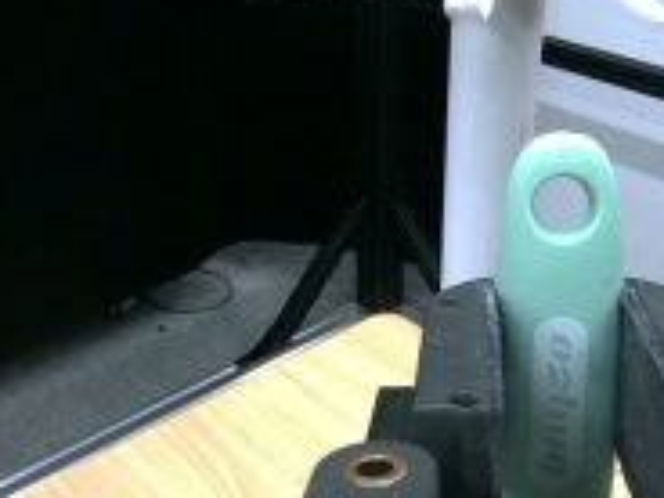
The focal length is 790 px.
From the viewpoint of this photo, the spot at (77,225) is 1.59m away.
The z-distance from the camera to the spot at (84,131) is 1.52m.
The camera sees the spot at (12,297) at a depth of 1.56m.
